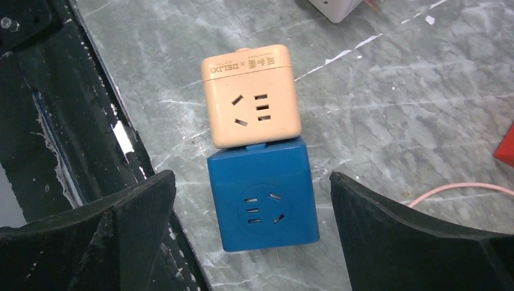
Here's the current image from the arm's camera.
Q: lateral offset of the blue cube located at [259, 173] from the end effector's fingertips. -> right 5 mm
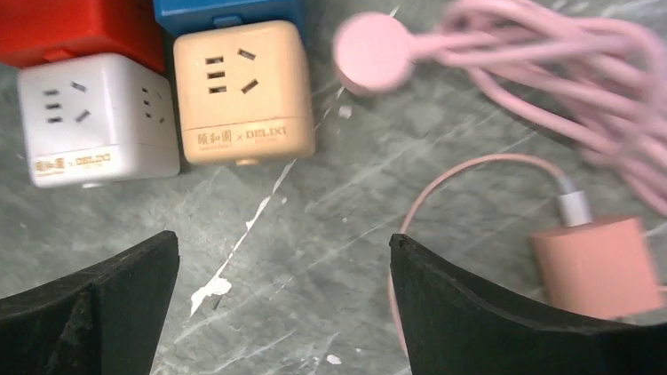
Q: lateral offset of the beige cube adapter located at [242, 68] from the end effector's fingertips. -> left 18 mm
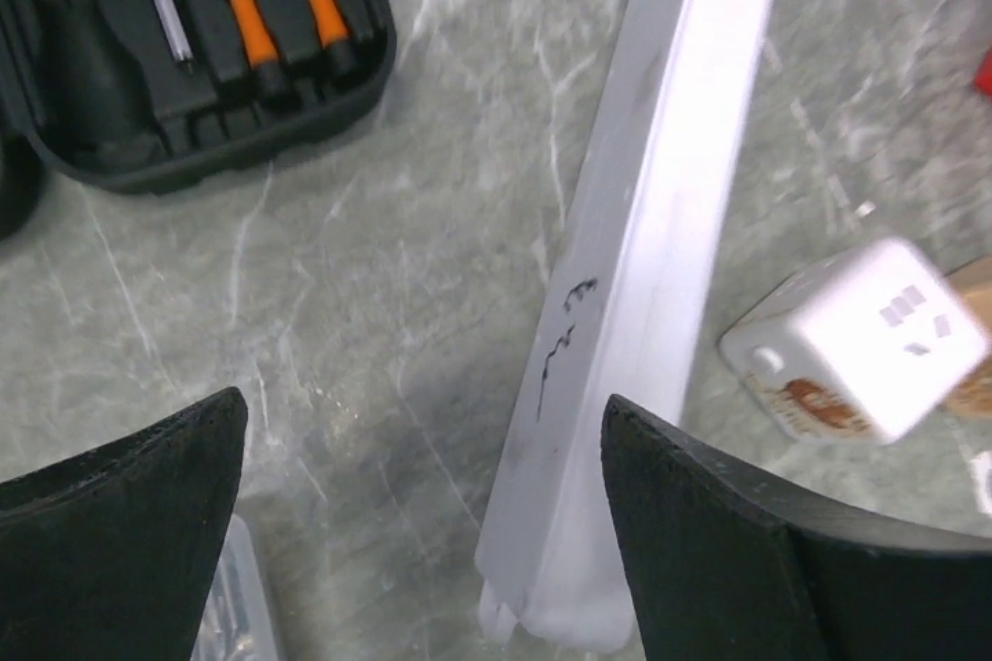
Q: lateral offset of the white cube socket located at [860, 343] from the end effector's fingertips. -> right 149 mm
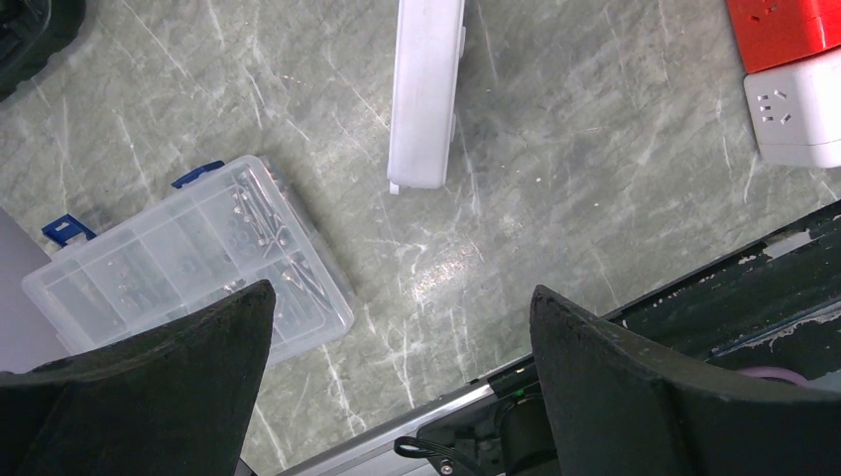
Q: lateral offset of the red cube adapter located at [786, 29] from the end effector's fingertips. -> right 190 mm
